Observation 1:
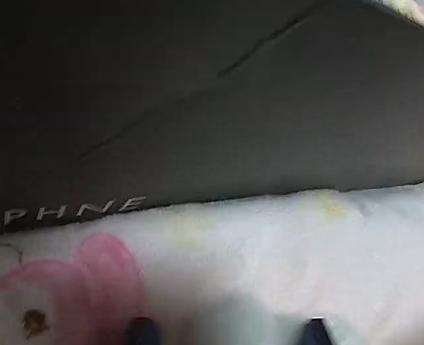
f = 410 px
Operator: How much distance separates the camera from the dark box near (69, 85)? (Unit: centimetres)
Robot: approximately 6.2 cm
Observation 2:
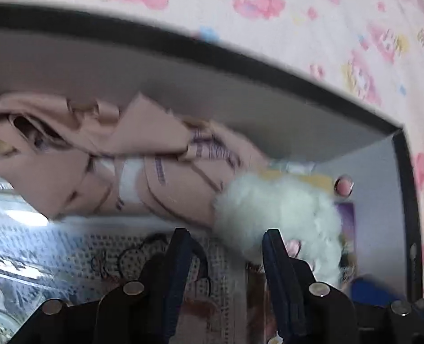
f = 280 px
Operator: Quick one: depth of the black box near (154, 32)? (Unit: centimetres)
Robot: approximately 10.0 cm
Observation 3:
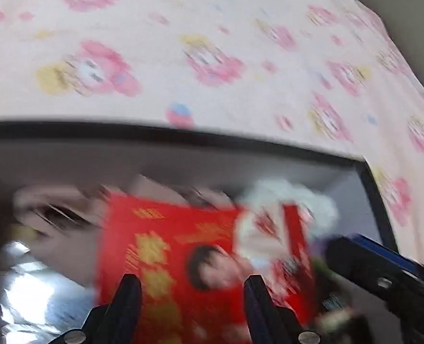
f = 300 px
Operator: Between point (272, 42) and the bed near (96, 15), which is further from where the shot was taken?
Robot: point (272, 42)
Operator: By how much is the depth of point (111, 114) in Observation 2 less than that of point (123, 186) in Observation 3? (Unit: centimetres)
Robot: 5.1 cm
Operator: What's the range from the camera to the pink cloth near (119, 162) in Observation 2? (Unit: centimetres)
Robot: approximately 13.9 cm
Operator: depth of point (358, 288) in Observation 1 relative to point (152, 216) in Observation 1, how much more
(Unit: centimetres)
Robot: approximately 3.2 cm
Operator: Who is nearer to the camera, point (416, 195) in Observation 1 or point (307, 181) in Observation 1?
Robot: point (307, 181) in Observation 1
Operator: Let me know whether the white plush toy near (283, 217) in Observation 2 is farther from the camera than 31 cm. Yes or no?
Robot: no
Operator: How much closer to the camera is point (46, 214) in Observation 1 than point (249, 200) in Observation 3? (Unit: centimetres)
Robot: 10.9 cm
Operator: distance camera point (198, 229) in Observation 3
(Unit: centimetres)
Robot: approximately 17.7 cm
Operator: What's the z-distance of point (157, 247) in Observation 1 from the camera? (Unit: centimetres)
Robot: approximately 13.3 cm
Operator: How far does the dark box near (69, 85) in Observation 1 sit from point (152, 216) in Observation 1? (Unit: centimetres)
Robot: approximately 7.9 cm
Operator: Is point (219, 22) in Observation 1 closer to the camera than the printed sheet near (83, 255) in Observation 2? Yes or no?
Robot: yes
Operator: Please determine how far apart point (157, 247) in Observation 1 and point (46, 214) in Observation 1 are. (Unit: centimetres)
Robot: approximately 4.0 cm
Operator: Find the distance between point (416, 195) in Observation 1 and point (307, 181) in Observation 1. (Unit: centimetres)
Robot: approximately 10.6 cm
